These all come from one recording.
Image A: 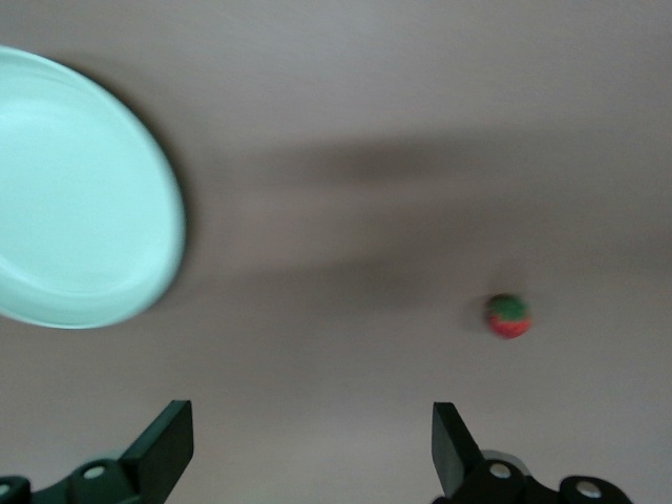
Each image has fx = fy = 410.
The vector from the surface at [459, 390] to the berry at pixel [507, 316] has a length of 9.1 centimeters.
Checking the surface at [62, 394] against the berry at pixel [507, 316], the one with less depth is the berry at pixel [507, 316].
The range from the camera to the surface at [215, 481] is 41.3 centimeters.
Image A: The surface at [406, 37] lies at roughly 26.0 centimeters from the camera.
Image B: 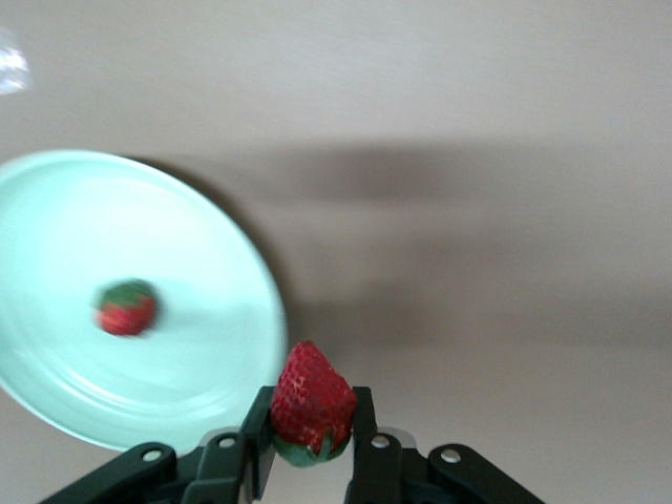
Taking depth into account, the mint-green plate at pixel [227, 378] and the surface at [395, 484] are 19.4 centimeters apart.
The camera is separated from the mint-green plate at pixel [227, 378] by 26.3 centimeters.
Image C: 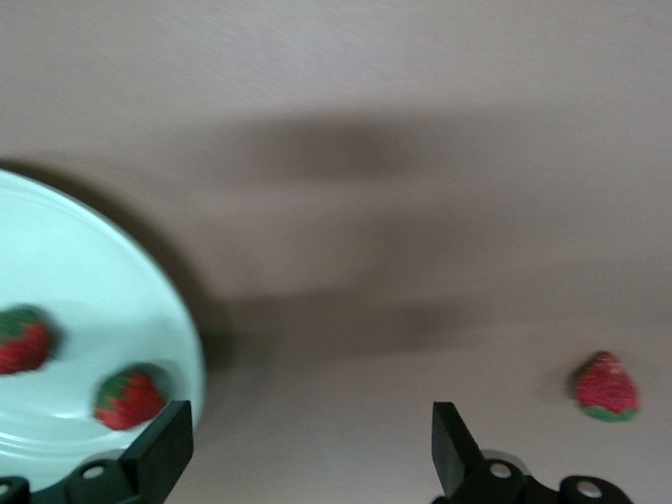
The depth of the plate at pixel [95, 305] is 21.5 centimeters.
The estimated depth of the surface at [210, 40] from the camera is 17.3 centimeters.
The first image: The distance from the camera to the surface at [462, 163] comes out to 29.0 centimeters.
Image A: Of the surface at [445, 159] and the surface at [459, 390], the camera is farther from the surface at [459, 390].
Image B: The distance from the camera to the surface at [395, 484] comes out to 9.2 centimeters.
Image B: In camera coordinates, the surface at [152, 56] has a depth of 21.2 centimeters.
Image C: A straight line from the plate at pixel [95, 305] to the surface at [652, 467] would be 36.3 centimeters long.
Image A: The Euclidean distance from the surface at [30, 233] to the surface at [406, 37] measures 31.2 centimeters.
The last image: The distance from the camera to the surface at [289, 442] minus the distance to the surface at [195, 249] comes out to 4.9 centimeters.
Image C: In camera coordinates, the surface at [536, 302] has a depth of 22.4 centimeters.
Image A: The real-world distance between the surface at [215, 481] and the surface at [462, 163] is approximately 38.7 centimeters.
